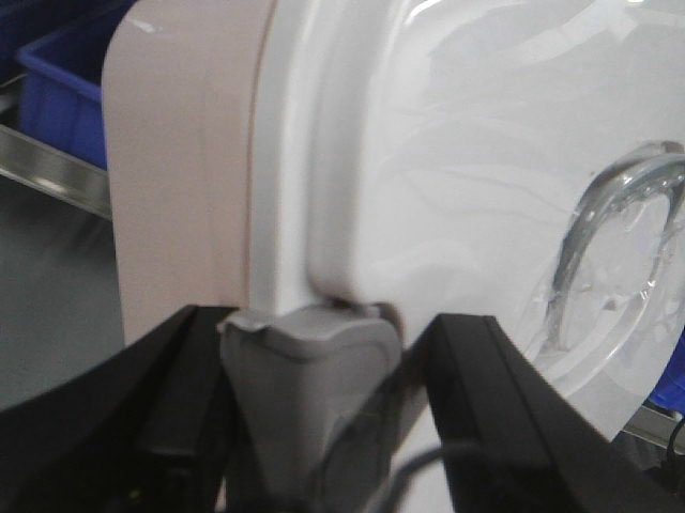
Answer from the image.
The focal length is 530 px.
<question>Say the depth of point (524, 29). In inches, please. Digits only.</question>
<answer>4.2</answer>
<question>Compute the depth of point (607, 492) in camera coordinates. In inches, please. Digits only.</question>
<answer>2.4</answer>
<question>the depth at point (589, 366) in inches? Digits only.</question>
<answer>8.8</answer>
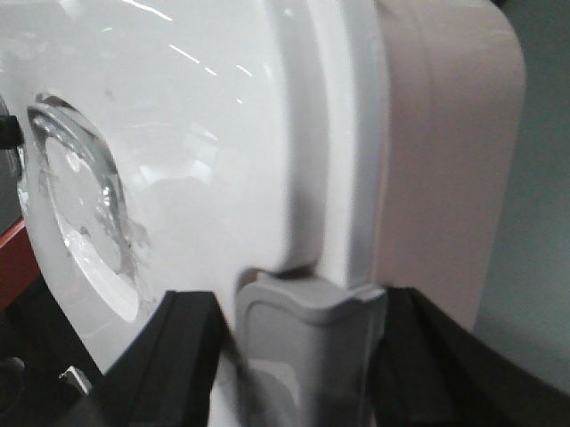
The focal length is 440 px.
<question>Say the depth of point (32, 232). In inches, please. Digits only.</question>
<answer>13.1</answer>
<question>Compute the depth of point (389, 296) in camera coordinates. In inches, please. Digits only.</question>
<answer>3.9</answer>
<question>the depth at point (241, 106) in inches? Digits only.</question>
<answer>3.6</answer>
